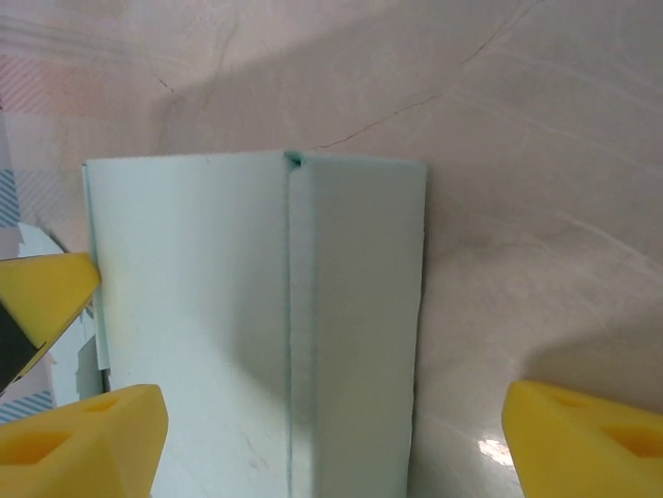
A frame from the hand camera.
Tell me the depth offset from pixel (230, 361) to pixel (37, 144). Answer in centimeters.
roughly 32.0 cm
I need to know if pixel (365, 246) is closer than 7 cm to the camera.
no
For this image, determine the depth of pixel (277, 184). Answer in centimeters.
roughly 8.1 cm
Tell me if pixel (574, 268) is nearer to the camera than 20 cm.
yes
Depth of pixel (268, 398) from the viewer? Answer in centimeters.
roughly 9.5 cm
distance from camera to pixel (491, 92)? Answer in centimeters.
roughly 9.0 cm
